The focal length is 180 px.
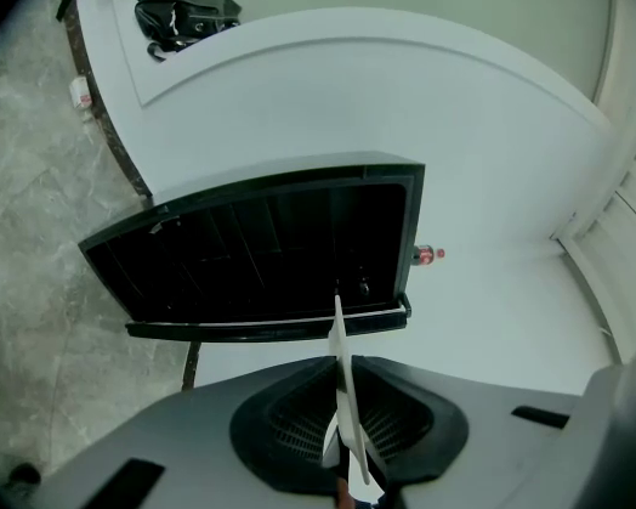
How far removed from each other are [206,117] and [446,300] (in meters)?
1.266

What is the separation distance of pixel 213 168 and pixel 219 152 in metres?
0.065

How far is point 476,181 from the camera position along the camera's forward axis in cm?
58.6

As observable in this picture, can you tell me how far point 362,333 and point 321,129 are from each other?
63.2cm

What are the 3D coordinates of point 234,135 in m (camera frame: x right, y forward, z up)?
(-0.284, 0.540, 0.392)

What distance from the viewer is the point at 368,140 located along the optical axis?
0.541m

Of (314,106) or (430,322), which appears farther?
(430,322)

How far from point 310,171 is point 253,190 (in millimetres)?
108

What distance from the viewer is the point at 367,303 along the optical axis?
496mm

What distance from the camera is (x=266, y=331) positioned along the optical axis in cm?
49.5

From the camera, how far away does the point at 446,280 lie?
835mm

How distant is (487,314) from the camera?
677mm

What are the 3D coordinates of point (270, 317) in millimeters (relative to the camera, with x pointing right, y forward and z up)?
(-143, 518, -183)

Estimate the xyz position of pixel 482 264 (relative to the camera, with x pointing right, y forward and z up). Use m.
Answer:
(0.966, 0.828, -0.048)

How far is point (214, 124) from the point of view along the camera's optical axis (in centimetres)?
51.2

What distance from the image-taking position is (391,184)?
30.7 centimetres

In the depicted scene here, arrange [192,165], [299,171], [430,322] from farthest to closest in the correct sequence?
[430,322]
[192,165]
[299,171]

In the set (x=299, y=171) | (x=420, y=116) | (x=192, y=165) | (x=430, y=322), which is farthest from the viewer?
(x=430, y=322)

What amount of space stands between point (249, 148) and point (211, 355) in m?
1.001

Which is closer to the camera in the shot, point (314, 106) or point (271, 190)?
point (271, 190)

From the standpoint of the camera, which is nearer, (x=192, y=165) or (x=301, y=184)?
(x=301, y=184)

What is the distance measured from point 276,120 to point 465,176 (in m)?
0.743

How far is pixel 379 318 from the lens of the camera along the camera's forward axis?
46.7 cm
